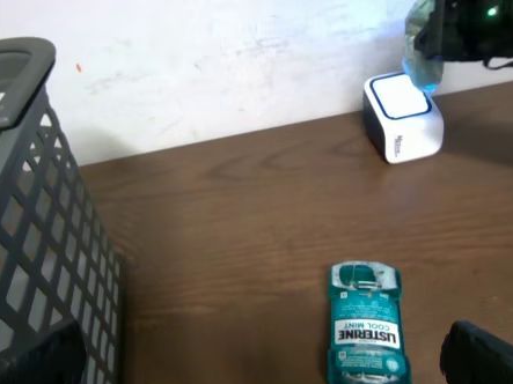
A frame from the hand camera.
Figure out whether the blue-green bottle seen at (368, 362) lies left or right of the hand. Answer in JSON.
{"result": "right"}

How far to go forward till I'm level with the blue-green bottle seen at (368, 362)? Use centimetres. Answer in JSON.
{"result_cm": 16.1}

